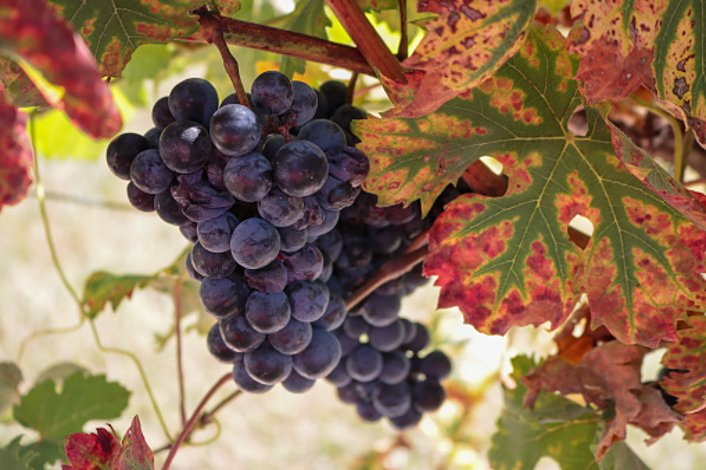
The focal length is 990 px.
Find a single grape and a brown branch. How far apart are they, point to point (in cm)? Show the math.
Single grape: pixel (300, 168), depth: about 28.5 cm
Brown branch: pixel (287, 45), depth: about 30.5 cm
Offset in the image plane: about 4.0 cm
Depth offset = 30.5 - 28.5 = 2.0 cm
Straight-line distance = sqrt(offset in the image plane^2 + depth offset^2) = sqrt(4.0^2 + 2.0^2) = 4.5 cm
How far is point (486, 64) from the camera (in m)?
0.274
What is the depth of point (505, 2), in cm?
26.9
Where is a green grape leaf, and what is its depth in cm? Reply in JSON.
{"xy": [70, 405], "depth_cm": 42.8}
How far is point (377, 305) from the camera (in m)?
0.374
